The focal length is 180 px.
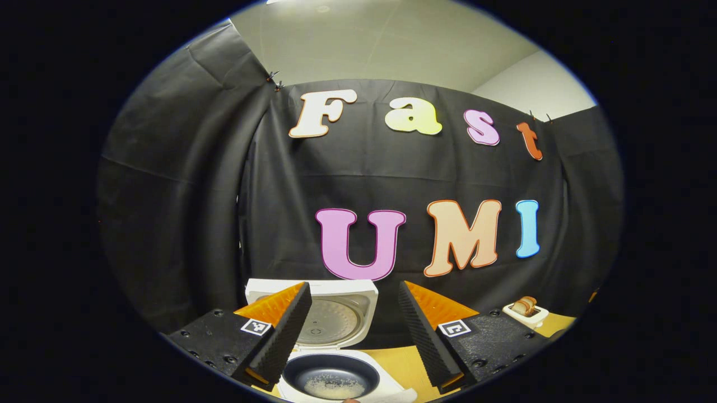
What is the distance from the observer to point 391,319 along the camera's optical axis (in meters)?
0.532

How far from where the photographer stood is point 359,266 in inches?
22.15

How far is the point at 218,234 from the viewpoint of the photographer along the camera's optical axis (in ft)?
1.386

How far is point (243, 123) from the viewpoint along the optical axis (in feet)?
1.719

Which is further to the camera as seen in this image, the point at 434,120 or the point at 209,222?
the point at 434,120

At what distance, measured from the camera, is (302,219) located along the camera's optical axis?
0.596 meters

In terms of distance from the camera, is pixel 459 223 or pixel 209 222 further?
pixel 459 223

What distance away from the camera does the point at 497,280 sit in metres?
0.516

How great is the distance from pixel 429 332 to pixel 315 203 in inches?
22.58

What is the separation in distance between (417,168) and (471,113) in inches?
17.86

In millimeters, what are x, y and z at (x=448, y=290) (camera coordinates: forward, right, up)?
(527, 336, -358)

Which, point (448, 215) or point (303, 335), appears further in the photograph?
point (448, 215)

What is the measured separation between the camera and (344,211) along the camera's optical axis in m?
0.588

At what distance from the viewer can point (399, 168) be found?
576 millimetres

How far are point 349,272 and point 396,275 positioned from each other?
15.6cm

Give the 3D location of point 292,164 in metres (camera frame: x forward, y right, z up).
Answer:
(0.629, -0.247, 0.172)

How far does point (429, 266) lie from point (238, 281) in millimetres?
659

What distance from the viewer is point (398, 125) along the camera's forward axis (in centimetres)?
60.2

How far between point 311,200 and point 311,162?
163 millimetres

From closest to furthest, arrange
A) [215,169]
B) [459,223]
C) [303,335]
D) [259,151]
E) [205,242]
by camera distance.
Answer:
[303,335] → [205,242] → [215,169] → [459,223] → [259,151]

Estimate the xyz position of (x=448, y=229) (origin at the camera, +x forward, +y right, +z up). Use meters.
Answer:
(0.523, 0.296, -0.091)

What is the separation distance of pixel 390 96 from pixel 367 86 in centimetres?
12.9

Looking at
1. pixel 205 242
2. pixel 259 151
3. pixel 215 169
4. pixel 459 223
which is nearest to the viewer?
pixel 205 242
